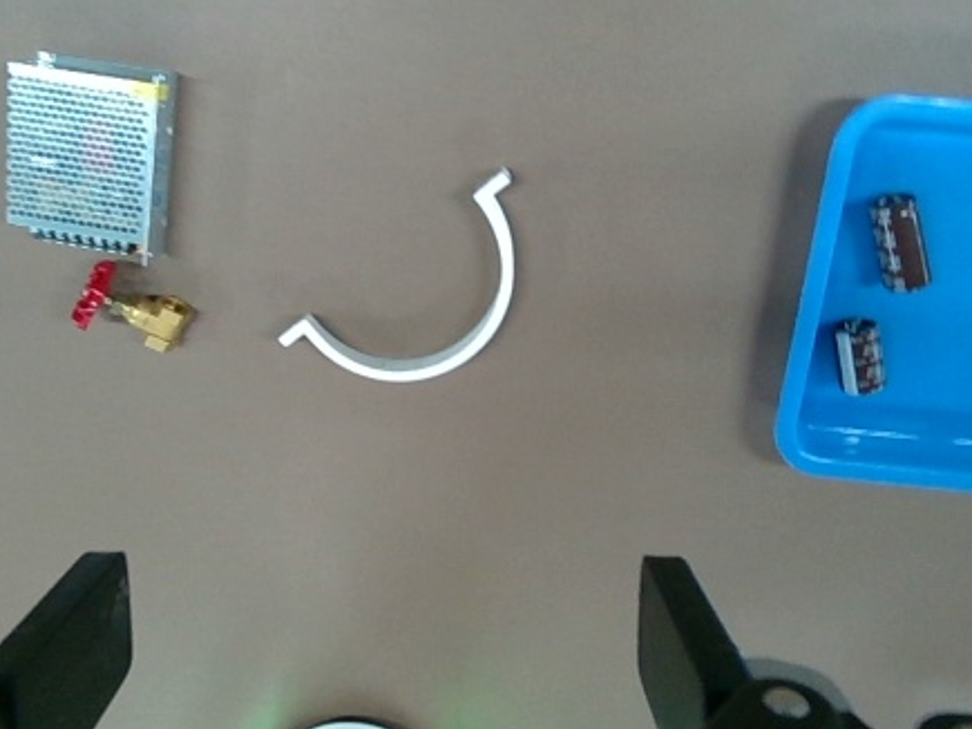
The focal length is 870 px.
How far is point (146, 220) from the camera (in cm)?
58.2
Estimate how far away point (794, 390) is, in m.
0.590
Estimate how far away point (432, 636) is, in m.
0.697
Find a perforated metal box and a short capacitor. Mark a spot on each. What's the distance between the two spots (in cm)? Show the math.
Perforated metal box: pixel (90, 121), depth ~ 57.0 cm
Short capacitor: pixel (894, 211), depth ~ 55.7 cm
Offset in the image plane ~ 52.8 cm
Depth offset = 57.0 - 55.7 = 1.3 cm
Straight-line distance = sqrt(offset in the image plane**2 + depth offset**2) = sqrt(52.8**2 + 1.3**2) = 52.8 cm
